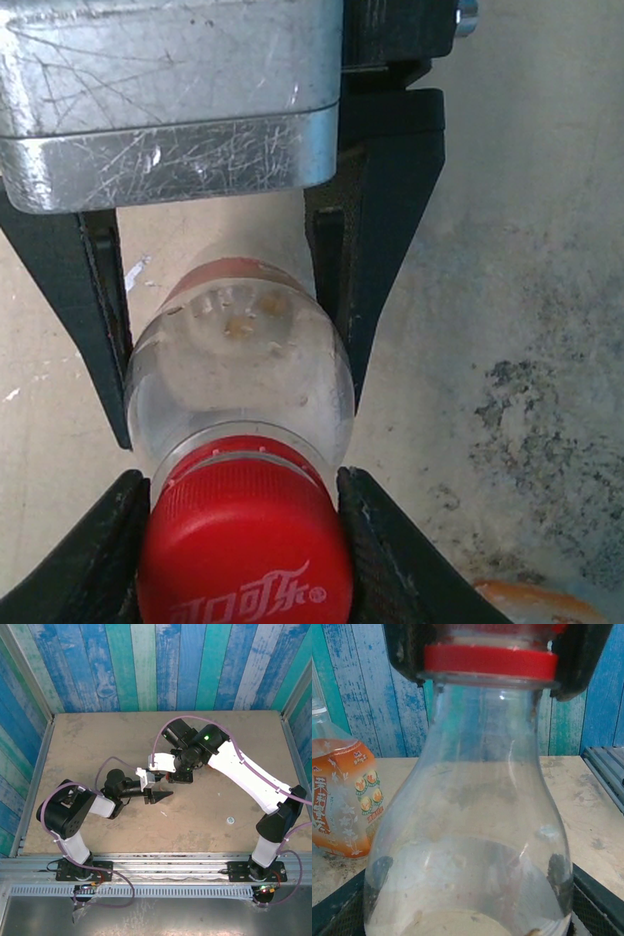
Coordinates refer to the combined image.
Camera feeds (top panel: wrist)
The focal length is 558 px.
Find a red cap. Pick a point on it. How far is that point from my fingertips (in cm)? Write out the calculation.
Where the fingertips would meet: pixel (244, 493), depth ≈ 9.6 cm
Red cap: pixel (244, 563), depth ≈ 7.7 cm
Forward = object depth - fingertip depth = 7.7 - 9.6 = -1.9 cm
Right of the fingertips ≈ 0.0 cm
Down from the fingertips ≈ 0.4 cm
Straight-line distance = sqrt(forward^2 + right^2 + down^2) = sqrt((-1.9)^2 + 0.0^2 + 0.4^2) = 1.9 cm
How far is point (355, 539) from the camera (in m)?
0.08
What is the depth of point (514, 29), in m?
0.32
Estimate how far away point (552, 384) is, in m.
0.35
